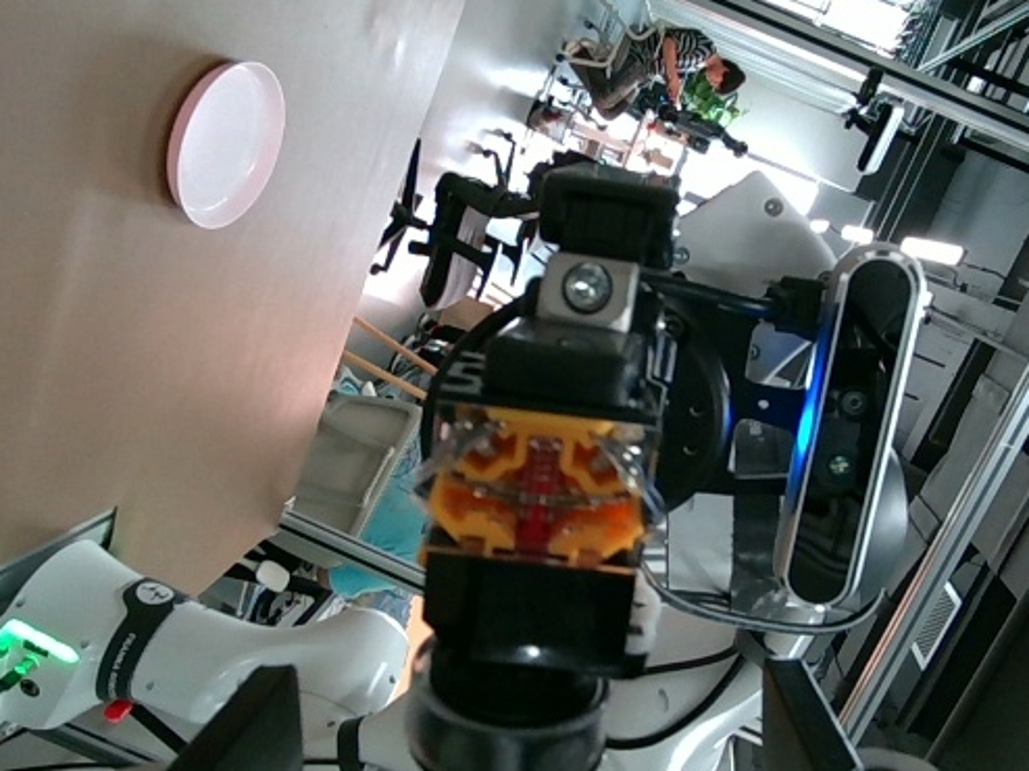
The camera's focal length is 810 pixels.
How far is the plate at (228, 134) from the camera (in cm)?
84.4
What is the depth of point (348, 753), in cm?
73.7
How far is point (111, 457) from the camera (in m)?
0.88
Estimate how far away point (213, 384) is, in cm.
103.5
